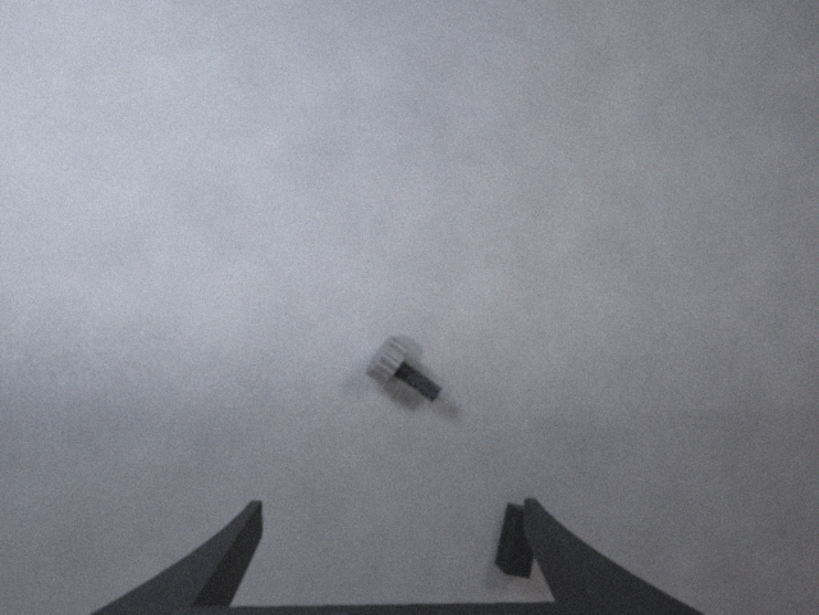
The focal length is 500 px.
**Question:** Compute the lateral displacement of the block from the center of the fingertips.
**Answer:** right by 10.1 centimeters

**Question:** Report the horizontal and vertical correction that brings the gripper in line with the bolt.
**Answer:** right by 0.0 centimeters, up by 0.7 centimeters

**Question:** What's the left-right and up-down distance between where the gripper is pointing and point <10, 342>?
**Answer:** left by 28.3 centimeters, up by 2.9 centimeters

